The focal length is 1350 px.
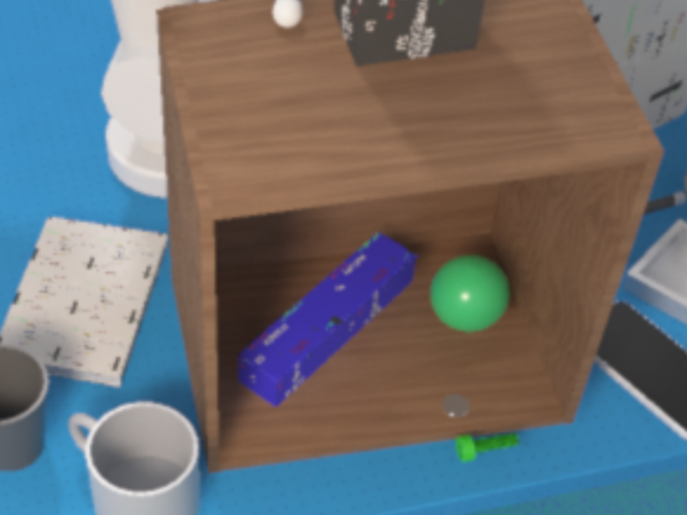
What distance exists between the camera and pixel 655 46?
4.529ft

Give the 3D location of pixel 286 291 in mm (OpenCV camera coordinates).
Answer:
(-55, 33, 1299)

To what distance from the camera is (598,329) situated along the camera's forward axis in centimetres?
113.0

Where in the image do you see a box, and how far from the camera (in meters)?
(326, 320), 1.227 meters

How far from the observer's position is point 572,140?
0.99 metres

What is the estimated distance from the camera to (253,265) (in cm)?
131.9

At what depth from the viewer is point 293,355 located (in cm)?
119.7

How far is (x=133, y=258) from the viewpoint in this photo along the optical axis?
1.31 metres

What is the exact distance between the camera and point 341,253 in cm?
133.6

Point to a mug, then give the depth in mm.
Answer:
(142, 464), 1164 mm

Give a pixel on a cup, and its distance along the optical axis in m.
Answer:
(3, 395), 1.168 m

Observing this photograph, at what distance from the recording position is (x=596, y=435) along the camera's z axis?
48.07 inches
